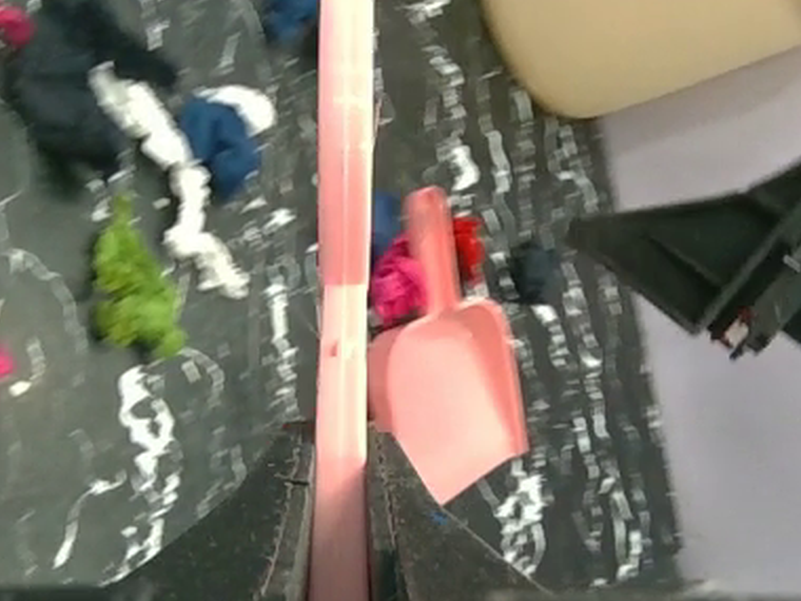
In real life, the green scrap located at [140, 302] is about 2.5 inches long.
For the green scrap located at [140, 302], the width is 1.3 inches.
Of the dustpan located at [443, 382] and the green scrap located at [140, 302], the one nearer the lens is the green scrap.
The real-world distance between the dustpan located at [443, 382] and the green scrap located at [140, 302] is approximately 9.7 inches.
